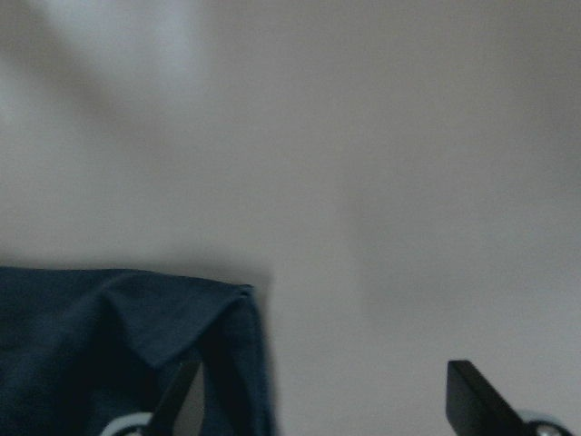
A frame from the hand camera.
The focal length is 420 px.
Q: Less than 20 inches between the lens and point column 482, row 282?
A: yes
Q: Has point column 536, row 411 got more than 7 inches of space between it and the camera?
A: yes
Q: How far from the camera would you say point column 354, row 273 is? Reply in plain English.
A: The camera is 12.1 inches from point column 354, row 273.
